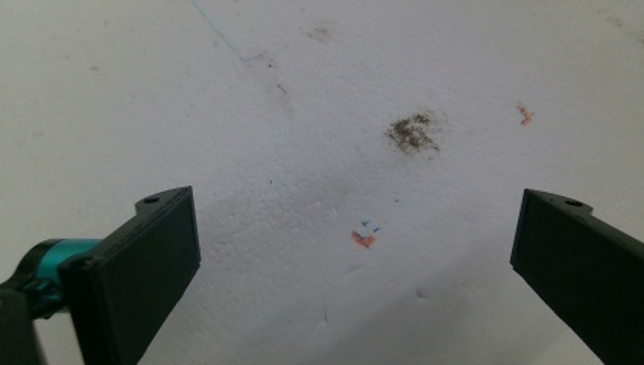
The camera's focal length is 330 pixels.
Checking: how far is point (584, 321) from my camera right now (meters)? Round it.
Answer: 0.07
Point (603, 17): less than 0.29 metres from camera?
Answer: Yes.
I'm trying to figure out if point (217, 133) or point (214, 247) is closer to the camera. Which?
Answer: point (214, 247)
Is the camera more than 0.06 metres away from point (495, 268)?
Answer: Yes.
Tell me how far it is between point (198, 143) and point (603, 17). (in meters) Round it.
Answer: 0.23
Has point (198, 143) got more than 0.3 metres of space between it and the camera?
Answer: No.
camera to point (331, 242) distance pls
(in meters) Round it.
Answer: 0.13
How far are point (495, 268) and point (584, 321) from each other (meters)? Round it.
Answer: 0.06
